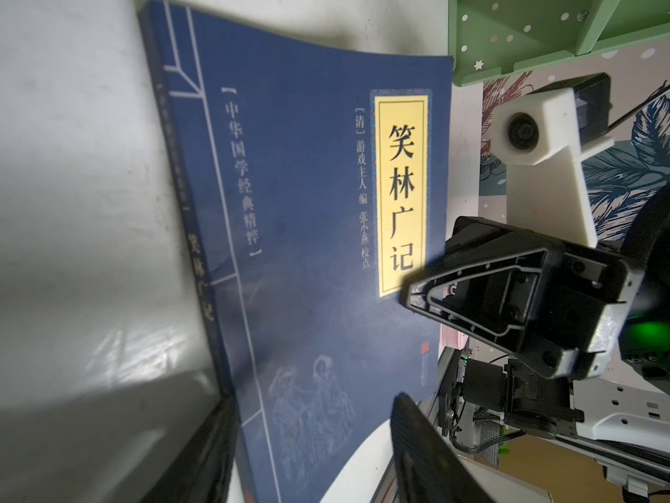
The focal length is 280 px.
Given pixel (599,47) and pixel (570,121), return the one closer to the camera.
Pixel (570,121)

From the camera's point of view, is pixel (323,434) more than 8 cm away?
Yes

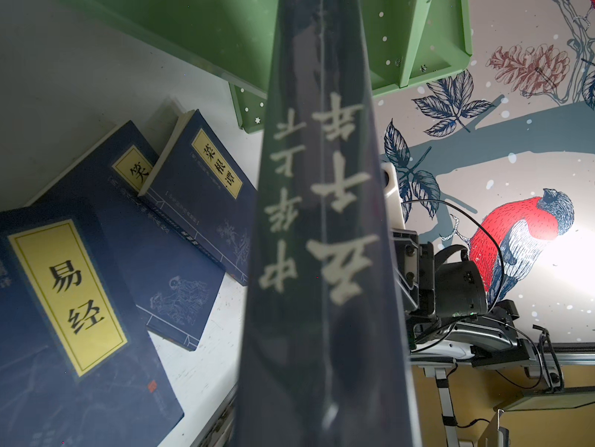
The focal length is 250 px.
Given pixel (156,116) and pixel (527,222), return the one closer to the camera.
Pixel (156,116)

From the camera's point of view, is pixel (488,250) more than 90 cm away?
No

